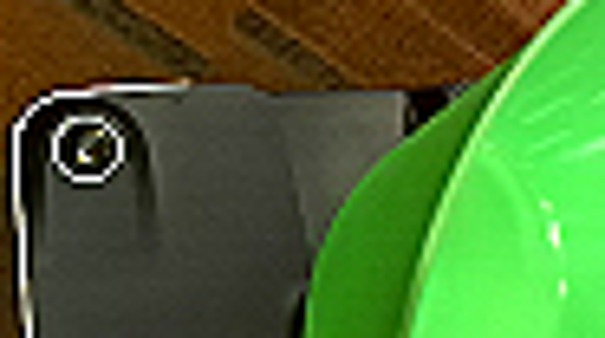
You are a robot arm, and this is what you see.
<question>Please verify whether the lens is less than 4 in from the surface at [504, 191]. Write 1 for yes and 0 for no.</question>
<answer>0</answer>
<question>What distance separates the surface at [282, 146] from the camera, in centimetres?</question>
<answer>55.3 cm.</answer>
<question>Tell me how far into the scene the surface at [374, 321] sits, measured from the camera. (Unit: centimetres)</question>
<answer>13.2 cm.</answer>
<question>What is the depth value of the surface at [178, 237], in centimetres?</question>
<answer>48.3 cm.</answer>
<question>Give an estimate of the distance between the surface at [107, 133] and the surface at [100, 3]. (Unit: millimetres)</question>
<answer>374 mm.</answer>
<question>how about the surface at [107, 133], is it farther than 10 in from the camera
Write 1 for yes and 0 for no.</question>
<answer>1</answer>
